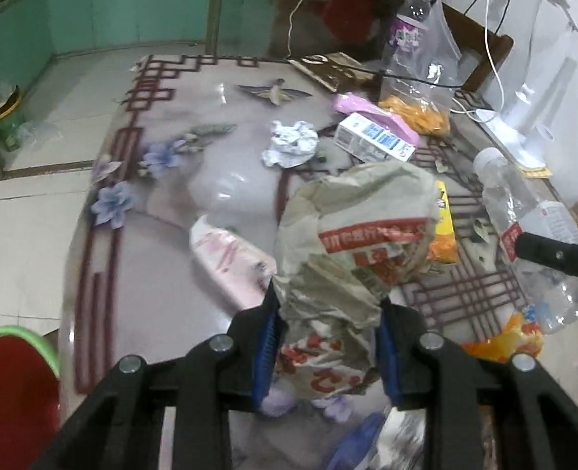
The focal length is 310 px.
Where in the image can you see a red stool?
[10, 393]

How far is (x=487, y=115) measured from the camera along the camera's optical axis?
603 millimetres

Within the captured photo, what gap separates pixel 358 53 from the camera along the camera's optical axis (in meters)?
1.056

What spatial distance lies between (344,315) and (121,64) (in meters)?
2.452

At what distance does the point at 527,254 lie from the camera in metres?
0.164

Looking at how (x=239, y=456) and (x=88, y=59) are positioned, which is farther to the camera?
(x=88, y=59)

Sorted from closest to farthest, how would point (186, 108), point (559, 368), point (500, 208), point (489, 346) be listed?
point (500, 208) < point (489, 346) < point (559, 368) < point (186, 108)

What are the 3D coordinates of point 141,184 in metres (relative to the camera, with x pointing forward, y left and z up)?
(0.350, 0.183, 0.058)

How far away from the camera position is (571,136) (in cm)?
47.5

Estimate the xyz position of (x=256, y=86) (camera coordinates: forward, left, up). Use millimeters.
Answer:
(512, 64, 262)

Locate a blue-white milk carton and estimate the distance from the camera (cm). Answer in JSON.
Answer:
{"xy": [373, 137], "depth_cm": 41.6}

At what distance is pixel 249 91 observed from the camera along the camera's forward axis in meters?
0.499

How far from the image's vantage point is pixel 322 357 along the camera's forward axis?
0.095m

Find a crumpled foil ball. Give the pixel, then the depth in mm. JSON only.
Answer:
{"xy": [290, 142], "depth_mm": 378}

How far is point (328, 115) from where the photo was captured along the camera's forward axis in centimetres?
49.8

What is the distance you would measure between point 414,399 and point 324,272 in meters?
0.044

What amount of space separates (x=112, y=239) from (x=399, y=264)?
31.5 centimetres

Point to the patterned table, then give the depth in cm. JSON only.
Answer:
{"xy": [168, 201], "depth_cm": 34.5}

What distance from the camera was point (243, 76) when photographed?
523 millimetres

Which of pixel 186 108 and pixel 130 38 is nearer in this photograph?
pixel 186 108

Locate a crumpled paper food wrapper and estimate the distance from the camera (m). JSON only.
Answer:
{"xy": [356, 241], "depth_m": 0.085}

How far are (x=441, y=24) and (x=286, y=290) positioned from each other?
0.585 metres
